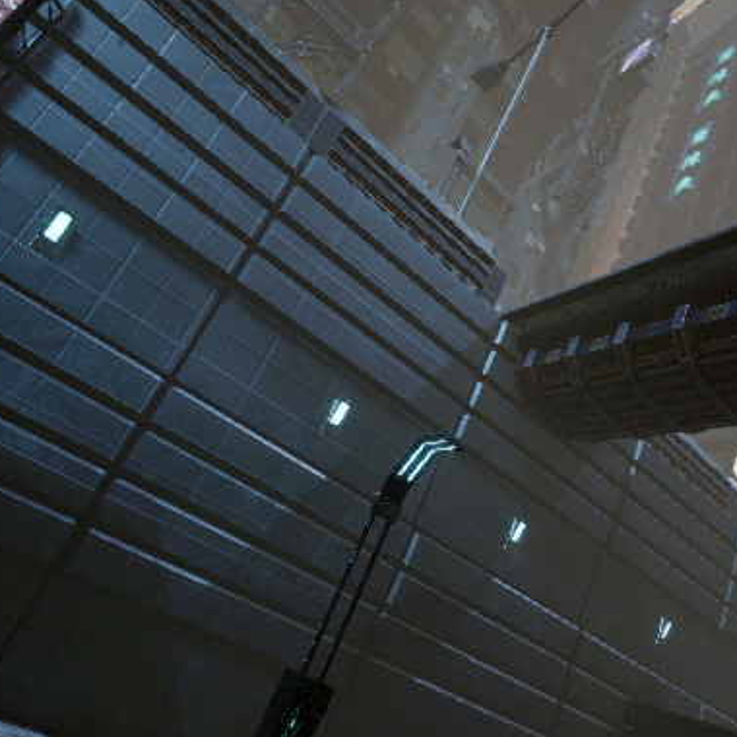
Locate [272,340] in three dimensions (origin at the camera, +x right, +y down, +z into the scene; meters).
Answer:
(-1.91, -0.49, 12.84)

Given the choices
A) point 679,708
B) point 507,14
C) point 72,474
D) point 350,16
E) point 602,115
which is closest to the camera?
point 72,474

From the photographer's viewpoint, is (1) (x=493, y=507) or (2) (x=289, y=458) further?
(1) (x=493, y=507)

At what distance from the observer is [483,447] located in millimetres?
14804

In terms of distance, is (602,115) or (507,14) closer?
(507,14)

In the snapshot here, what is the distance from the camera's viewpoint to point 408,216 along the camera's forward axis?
50.4ft

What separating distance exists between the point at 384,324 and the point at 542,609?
319 inches

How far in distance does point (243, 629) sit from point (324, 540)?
229 cm

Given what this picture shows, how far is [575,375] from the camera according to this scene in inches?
545

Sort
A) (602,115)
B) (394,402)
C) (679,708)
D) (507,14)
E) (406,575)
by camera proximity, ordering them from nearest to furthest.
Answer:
(406,575)
(394,402)
(679,708)
(507,14)
(602,115)

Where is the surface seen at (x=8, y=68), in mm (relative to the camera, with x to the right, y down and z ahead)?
(-5845, -4794, 11243)

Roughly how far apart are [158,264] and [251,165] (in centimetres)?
284

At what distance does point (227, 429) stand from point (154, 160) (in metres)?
5.08

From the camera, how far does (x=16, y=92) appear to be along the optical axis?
11.2 meters

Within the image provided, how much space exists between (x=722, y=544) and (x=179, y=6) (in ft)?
67.7

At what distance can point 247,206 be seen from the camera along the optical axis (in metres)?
12.9

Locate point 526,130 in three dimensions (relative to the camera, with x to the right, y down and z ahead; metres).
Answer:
(11.06, -16.10, 44.70)

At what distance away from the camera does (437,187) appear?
34717 millimetres

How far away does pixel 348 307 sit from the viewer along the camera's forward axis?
13618 mm

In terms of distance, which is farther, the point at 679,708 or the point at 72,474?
the point at 679,708

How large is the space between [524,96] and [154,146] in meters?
32.9

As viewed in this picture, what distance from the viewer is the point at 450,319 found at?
15.0m

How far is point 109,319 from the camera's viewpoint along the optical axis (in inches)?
448
